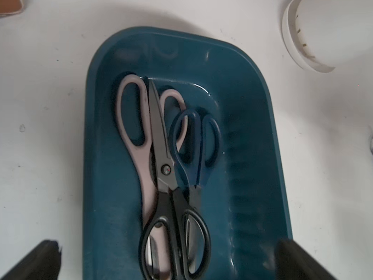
**Question:** Fingertips: closer than 7.4 in to the white cutlery cup at (366, 10)? True or false?
**Answer:** false

**Question:** Can you tell how far the storage box at (248, 127) is from the camera in inches? Roughly is fine.
**Answer:** Around 9 in.

**Question:** hmm, the storage box at (248, 127)... left of my hand or right?
**Answer:** From what I can see, right.

